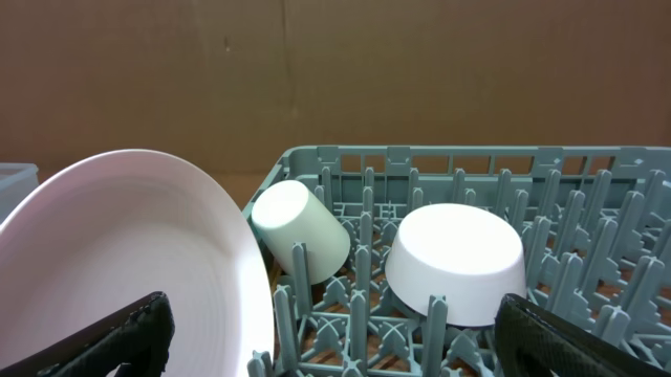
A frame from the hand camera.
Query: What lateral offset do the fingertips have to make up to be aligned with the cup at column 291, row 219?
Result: Roughly 3.5 cm to the left.
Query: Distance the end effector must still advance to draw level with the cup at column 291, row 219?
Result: 17.8 cm more.
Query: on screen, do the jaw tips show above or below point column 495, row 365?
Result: The jaw tips appear above point column 495, row 365 in the picture.
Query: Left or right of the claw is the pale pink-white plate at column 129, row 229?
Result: Left, no doubt.
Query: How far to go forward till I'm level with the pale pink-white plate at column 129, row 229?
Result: Something like 8.8 cm.
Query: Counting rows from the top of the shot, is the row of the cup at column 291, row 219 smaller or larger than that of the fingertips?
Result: The row number is smaller for the cup at column 291, row 219.
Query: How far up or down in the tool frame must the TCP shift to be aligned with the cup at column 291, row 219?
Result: You'd move 7.3 cm down.
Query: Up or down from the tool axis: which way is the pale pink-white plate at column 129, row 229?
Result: Go down.
